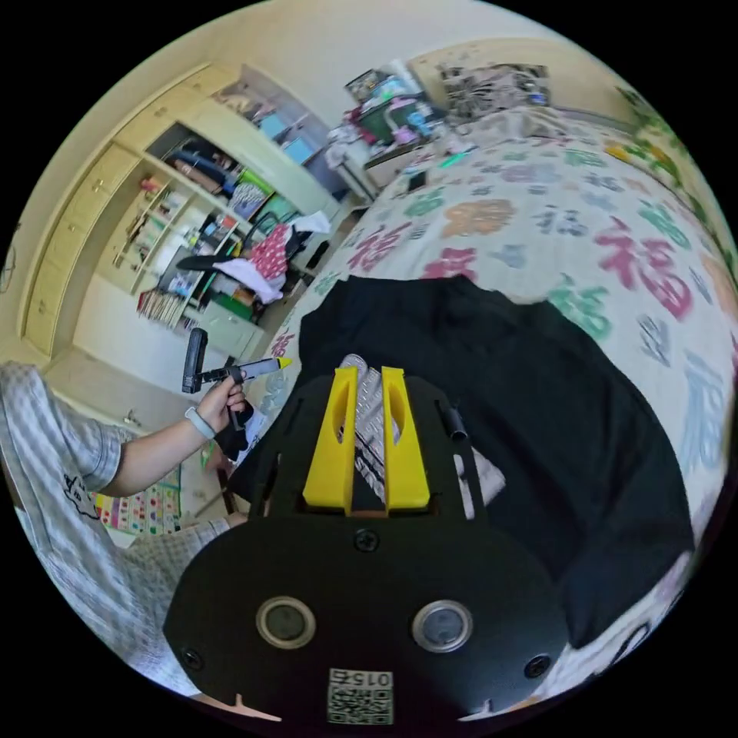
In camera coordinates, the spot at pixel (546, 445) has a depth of 179 mm.
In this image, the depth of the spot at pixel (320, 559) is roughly 40 mm.
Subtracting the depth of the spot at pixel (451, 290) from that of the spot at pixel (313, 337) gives 188 mm.
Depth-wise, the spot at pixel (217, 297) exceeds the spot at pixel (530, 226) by 1514 mm.
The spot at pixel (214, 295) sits 1801 mm from the camera.
